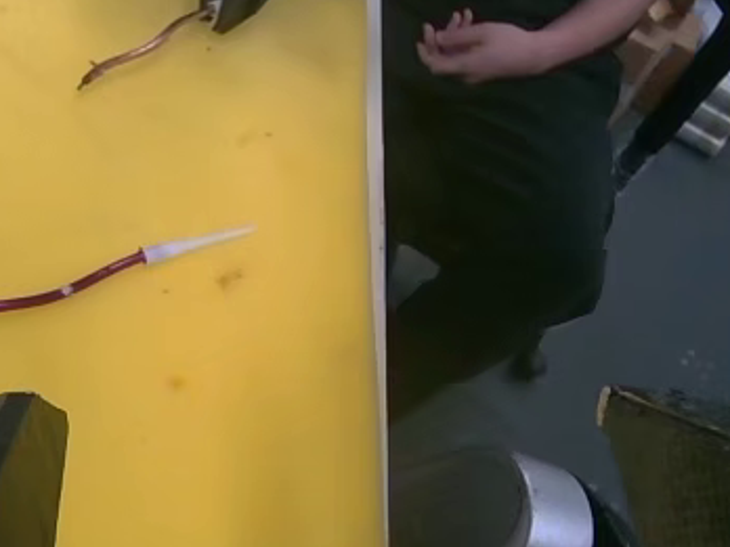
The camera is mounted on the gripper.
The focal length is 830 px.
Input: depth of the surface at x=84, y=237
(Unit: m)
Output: 0.252 m.
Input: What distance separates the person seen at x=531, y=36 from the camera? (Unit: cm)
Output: 97.4 cm.
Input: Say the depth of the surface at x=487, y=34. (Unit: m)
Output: 0.964 m.
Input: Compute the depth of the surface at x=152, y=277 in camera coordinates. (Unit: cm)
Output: 25.0 cm.
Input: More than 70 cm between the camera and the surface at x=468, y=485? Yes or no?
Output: No.
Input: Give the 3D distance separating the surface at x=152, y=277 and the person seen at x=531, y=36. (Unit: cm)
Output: 80.8 cm.
